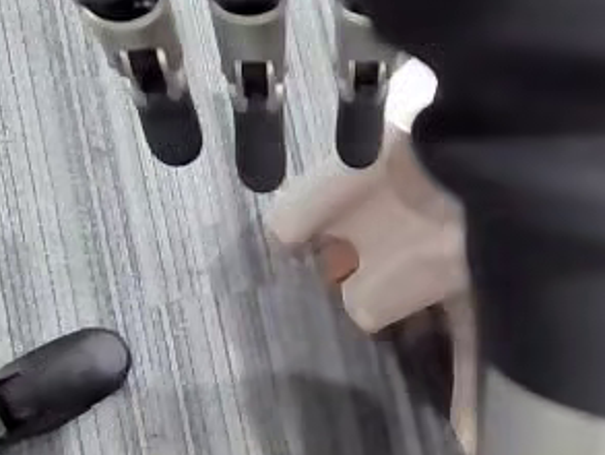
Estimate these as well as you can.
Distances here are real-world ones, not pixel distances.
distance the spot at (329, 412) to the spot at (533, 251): 64 centimeters
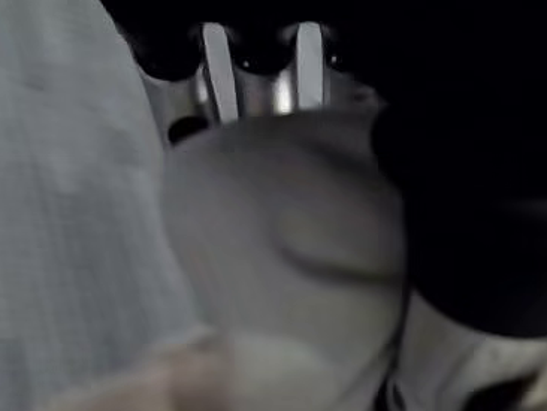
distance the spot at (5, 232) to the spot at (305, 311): 61 centimeters
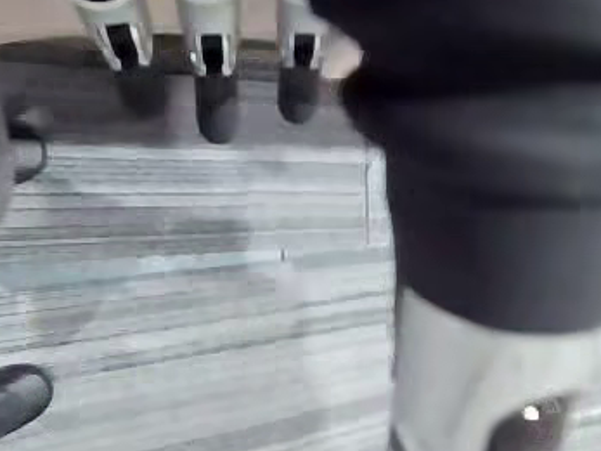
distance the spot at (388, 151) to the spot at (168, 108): 58 centimeters
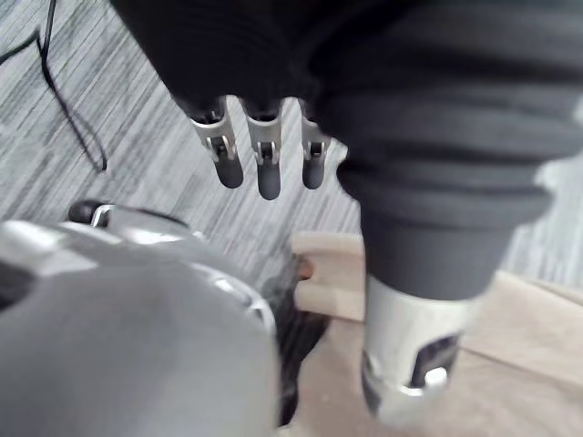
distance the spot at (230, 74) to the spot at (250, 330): 9 centimeters
